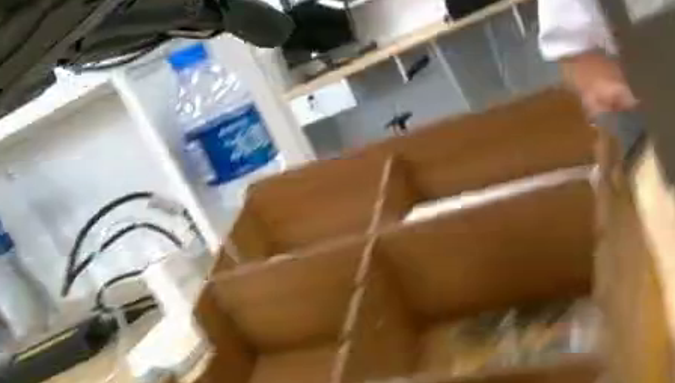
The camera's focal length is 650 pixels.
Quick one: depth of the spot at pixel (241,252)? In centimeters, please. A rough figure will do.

35

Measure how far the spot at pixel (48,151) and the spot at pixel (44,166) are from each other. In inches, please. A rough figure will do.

1

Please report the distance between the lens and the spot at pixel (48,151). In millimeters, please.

674

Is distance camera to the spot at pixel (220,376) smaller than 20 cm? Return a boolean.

False

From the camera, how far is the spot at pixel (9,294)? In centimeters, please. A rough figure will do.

76

